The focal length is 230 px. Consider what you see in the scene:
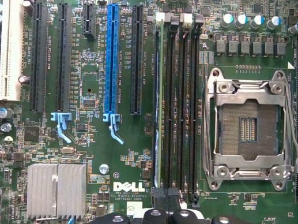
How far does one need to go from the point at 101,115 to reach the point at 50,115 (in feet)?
0.143

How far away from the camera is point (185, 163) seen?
191 mm

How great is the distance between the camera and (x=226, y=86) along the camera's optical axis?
189 millimetres

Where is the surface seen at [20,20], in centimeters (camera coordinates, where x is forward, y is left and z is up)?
(18.9, 10.7, 7.6)

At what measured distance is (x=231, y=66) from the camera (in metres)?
0.195

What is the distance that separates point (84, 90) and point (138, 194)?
0.325 feet

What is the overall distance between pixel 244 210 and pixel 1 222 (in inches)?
8.09

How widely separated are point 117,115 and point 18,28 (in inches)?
4.29

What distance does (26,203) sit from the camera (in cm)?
19.1

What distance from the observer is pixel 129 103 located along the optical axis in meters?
0.194

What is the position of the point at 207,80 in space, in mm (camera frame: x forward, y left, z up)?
(194, -51, 27)

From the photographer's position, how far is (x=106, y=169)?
19.2 cm

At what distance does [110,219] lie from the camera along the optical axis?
0.291 feet

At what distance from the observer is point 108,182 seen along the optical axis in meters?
0.193
